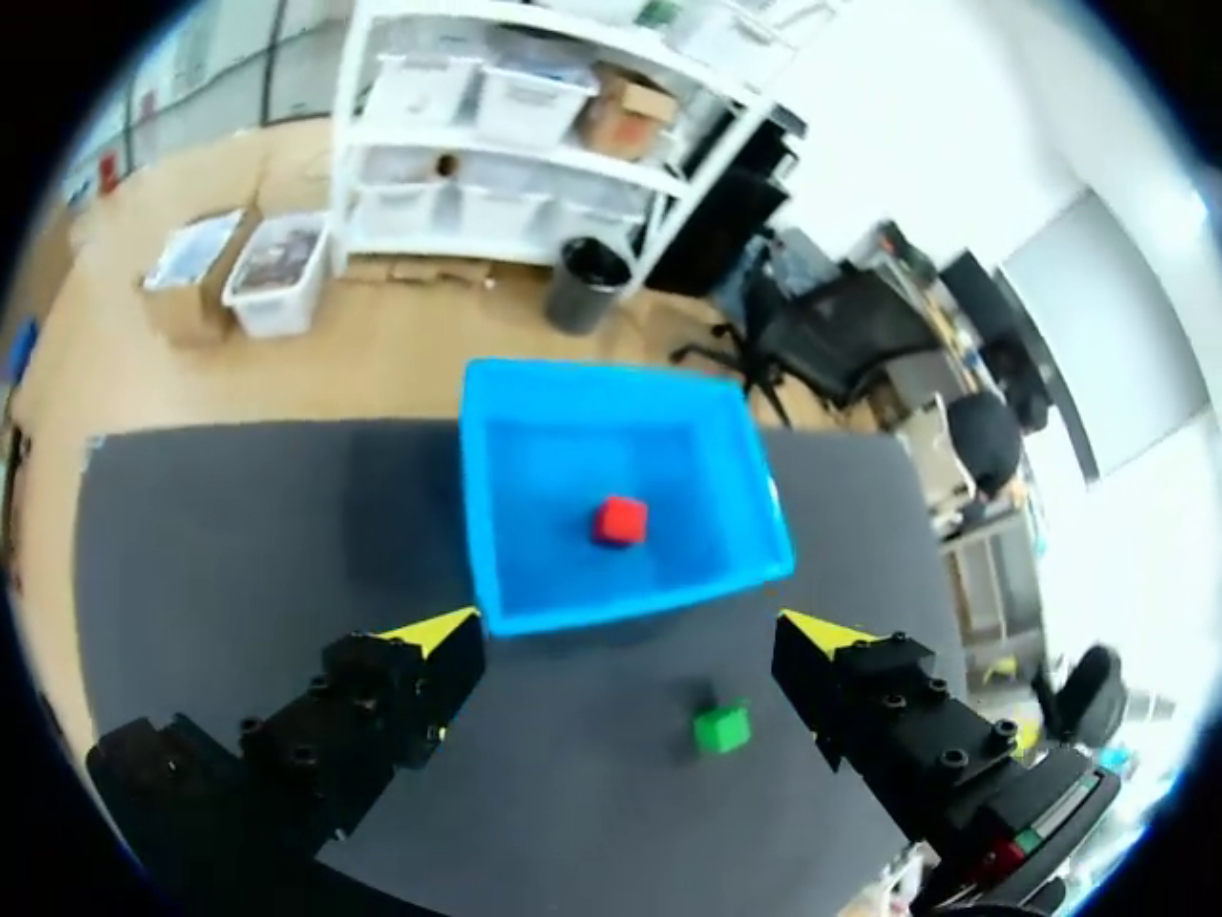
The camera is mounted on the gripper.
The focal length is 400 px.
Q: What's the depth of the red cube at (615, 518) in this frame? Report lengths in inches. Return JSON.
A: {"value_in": 11.1}
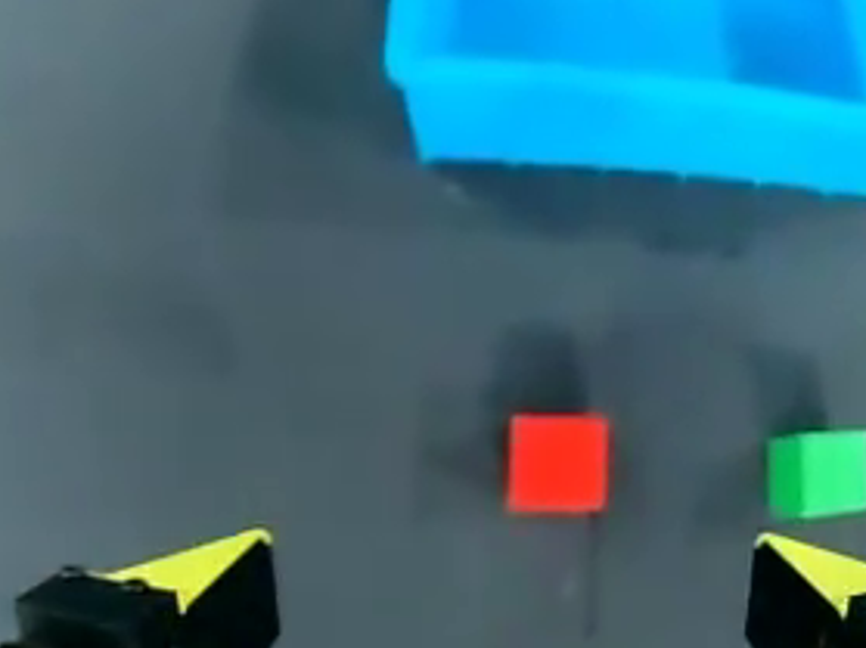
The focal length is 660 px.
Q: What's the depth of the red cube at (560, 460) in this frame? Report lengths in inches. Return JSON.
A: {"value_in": 8.1}
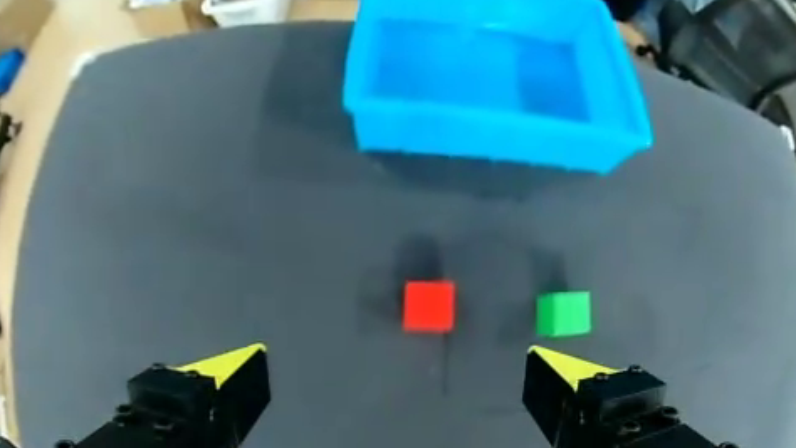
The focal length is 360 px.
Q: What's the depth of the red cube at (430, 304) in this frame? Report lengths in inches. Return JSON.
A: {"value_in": 8.6}
